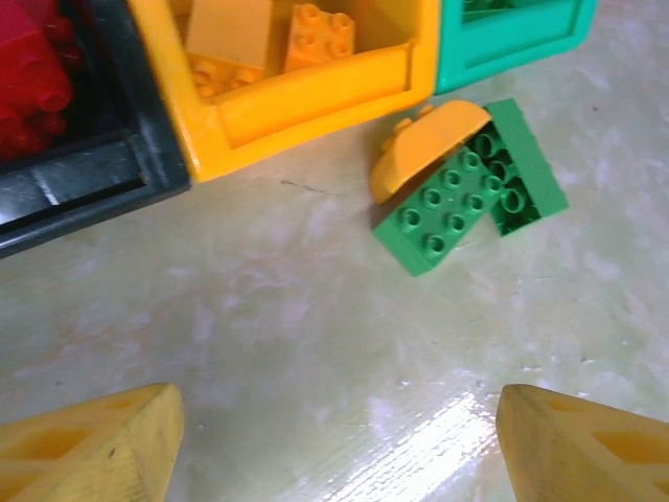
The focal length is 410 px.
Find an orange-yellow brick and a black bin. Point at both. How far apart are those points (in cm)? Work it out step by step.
Orange-yellow brick: at (423, 146), depth ~ 18.5 cm
Black bin: at (94, 178), depth ~ 13.3 cm
Offset in the image plane ~ 12.1 cm
Depth offset = 18.5 - 13.3 = 5.2 cm
Total distance = sqrt(offset in the image plane**2 + depth offset**2) = sqrt(12.1**2 + 5.2**2) = 13.2 cm
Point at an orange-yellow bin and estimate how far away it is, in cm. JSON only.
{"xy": [303, 99], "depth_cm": 16.2}
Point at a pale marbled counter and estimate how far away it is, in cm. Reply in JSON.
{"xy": [260, 314], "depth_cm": 17.7}
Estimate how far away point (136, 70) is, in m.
0.12
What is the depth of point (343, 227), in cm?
19.9
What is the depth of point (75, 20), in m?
0.16
